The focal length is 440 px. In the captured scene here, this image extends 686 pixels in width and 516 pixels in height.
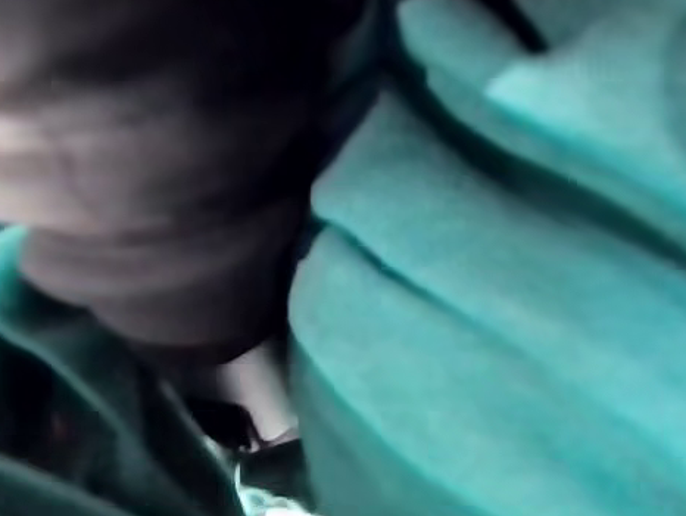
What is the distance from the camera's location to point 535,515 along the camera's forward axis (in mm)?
45

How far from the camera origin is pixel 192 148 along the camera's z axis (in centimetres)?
5.5

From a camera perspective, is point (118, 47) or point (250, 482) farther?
point (250, 482)

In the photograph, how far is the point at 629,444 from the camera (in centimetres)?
4.3

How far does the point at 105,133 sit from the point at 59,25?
0.44 inches

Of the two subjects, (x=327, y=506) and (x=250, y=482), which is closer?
(x=327, y=506)

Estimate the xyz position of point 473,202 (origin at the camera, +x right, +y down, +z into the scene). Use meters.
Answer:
(0.016, -0.007, 0.053)

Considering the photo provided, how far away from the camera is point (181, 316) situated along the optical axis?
0.222 feet

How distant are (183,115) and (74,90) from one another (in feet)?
0.04

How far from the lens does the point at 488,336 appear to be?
1.95 inches

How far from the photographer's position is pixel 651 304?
0.04 metres

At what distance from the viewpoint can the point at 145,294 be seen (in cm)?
6.6

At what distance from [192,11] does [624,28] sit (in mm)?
47

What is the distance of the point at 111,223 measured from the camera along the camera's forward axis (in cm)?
5.9

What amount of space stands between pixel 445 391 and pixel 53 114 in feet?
0.17

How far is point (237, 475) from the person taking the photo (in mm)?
89

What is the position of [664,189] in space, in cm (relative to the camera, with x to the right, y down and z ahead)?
(3.3, -0.7, 4.4)

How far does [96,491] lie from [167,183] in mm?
48

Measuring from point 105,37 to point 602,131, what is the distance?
0.05 m

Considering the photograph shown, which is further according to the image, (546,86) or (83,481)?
(83,481)

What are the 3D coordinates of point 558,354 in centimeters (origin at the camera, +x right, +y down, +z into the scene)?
(2.3, 1.0, 4.6)
